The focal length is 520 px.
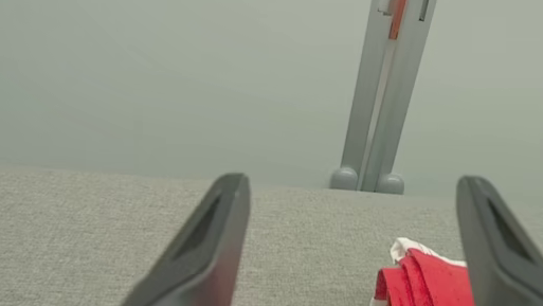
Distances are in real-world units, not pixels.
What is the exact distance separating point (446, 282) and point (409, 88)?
1.589 feet

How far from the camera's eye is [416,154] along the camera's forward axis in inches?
28.86

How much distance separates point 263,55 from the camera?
0.674 m

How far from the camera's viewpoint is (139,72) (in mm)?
680

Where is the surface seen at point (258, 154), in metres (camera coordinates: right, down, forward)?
(-0.016, 0.001, 0.735)

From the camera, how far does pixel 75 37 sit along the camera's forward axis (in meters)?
0.659

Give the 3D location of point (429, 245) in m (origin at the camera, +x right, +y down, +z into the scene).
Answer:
(0.114, 0.066, 0.361)

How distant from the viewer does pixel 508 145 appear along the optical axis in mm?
731

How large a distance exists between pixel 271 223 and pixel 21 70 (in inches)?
18.07

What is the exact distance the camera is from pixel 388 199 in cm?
44.0

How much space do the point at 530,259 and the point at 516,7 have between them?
0.663 meters

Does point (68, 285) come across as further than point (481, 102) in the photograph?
No

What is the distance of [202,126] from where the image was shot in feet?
2.345

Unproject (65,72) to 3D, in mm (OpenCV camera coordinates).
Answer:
(-254, -101, 678)

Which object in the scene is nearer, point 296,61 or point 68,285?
point 68,285

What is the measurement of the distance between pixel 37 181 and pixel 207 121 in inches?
12.99

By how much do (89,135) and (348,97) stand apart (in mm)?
349

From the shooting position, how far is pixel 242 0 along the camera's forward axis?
644 millimetres

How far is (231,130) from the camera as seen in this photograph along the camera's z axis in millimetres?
719

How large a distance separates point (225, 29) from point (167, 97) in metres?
0.120
